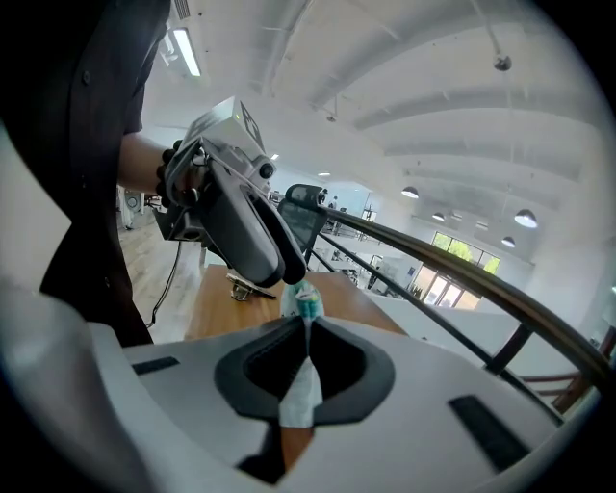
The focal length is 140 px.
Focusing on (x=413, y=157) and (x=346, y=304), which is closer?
(x=346, y=304)

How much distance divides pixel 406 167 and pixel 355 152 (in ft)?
6.798

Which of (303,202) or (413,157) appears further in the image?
(413,157)

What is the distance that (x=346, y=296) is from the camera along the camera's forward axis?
53.2 cm

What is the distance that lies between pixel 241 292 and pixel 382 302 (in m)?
2.358

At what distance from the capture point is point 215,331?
24.5 centimetres

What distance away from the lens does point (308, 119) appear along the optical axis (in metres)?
3.415

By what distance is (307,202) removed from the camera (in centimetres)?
101.6

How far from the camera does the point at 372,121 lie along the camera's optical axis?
9.811 feet

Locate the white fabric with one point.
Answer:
(303, 384)

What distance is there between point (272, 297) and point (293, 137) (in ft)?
15.438

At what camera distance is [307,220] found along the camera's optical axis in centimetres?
100.6

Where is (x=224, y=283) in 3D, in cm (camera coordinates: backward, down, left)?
(-39.6, 12.4, 25.0)

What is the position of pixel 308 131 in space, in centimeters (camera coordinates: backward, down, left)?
(-367.1, -329.9, -3.4)

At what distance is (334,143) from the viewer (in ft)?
13.197

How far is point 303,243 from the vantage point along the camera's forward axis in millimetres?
991

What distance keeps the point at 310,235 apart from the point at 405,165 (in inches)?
219.93

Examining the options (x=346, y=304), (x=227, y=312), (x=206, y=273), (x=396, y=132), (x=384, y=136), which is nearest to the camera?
(x=227, y=312)
